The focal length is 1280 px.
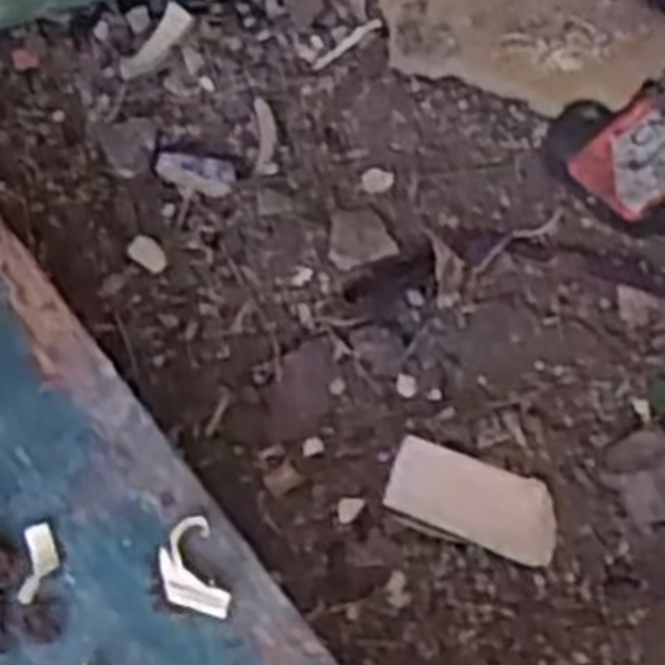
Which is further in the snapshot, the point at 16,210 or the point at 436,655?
the point at 16,210

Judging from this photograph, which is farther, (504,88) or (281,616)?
(504,88)

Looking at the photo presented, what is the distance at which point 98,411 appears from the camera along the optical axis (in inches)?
15.29

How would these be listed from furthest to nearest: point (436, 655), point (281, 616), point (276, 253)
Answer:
point (276, 253)
point (436, 655)
point (281, 616)

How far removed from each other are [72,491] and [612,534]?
0.598 feet

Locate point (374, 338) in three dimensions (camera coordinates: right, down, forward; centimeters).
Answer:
(1.5, 0.2, 45.7)

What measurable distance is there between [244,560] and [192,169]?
0.172 metres

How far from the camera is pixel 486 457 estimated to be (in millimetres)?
449

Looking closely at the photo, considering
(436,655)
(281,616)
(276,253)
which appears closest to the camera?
(281,616)

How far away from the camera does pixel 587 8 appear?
0.520 meters

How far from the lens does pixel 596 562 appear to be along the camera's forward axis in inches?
17.21

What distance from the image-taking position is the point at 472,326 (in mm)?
470

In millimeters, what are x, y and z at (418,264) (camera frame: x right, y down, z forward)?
(32, -25, 473)

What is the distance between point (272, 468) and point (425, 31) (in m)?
0.188

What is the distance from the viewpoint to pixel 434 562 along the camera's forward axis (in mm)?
435

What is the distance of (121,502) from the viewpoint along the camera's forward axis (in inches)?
14.87

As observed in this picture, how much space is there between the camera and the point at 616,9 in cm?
52.1

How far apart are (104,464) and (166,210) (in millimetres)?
133

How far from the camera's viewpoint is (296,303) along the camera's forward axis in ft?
1.524

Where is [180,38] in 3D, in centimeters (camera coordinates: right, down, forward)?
(-6.2, -12.0, 51.5)

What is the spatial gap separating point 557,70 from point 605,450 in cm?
15.7

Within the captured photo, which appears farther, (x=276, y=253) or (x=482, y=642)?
(x=276, y=253)

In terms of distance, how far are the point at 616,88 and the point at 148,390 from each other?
0.223 meters
